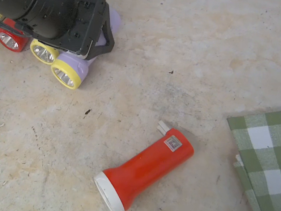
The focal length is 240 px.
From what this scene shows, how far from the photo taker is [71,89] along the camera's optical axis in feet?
1.11

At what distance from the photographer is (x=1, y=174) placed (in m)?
0.29

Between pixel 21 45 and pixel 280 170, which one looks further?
pixel 21 45

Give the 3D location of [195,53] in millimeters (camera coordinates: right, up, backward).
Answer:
(73, 69, -371)

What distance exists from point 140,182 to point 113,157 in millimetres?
55

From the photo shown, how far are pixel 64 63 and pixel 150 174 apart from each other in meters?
0.17

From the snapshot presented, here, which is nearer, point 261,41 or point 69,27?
point 69,27

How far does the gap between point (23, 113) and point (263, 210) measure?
1.007 ft

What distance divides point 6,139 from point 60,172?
3.59 inches

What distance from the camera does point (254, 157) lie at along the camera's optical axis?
0.30m

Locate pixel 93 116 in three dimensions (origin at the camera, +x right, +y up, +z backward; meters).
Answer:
(-0.067, -0.014, -0.326)

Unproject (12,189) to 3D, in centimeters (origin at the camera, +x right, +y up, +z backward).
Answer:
(-16.3, -10.0, -28.2)

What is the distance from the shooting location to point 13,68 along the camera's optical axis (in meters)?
0.35

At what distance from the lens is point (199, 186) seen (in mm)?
300

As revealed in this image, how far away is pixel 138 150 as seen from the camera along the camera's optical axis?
31.1 cm

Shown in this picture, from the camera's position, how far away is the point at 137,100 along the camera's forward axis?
0.34 m

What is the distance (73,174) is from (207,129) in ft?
0.58

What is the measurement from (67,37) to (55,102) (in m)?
0.11

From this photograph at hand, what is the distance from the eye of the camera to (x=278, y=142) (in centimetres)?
31.0

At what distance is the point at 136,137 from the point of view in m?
0.32

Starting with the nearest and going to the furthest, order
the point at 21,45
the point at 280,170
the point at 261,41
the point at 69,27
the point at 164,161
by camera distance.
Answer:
the point at 69,27 → the point at 164,161 → the point at 280,170 → the point at 21,45 → the point at 261,41

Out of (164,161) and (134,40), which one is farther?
(134,40)

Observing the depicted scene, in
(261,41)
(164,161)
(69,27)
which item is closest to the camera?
(69,27)
